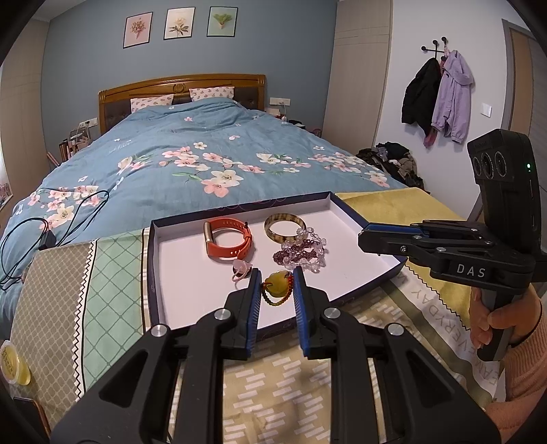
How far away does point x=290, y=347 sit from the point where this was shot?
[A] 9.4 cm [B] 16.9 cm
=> B
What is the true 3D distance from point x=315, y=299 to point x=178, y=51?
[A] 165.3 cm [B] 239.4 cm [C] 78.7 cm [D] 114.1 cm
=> B
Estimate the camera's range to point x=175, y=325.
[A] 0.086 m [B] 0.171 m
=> B
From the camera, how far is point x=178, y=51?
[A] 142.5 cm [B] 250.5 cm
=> A
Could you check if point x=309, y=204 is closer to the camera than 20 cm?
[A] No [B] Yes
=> A
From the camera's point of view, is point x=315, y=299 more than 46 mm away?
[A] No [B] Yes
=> B
